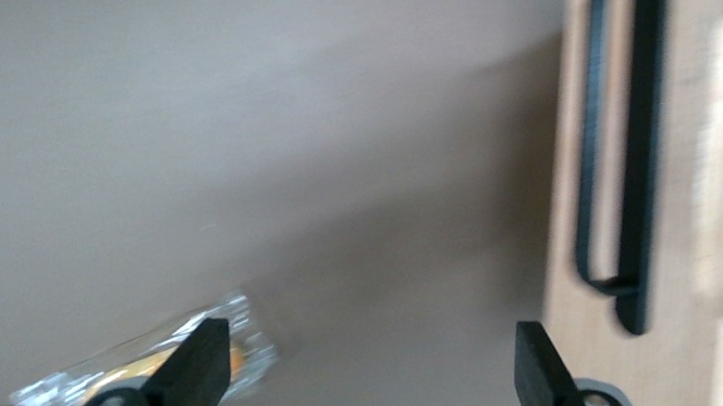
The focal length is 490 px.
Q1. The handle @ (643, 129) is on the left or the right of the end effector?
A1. right

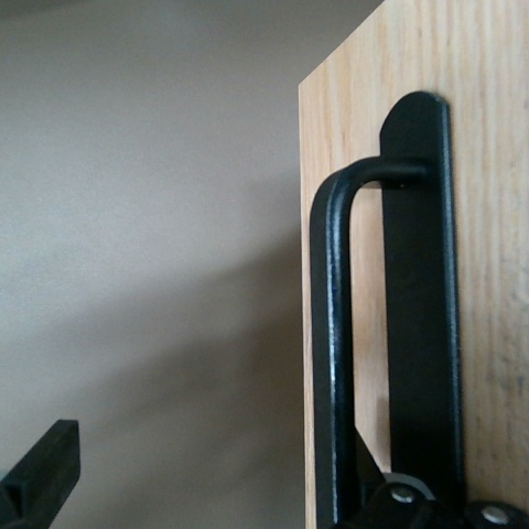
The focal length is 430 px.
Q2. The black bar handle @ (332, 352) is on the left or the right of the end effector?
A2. right

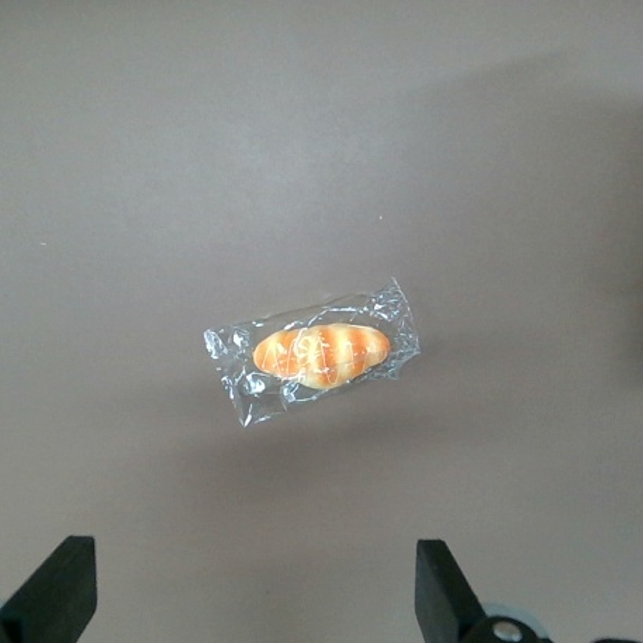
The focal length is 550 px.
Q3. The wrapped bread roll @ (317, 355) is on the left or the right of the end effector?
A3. right

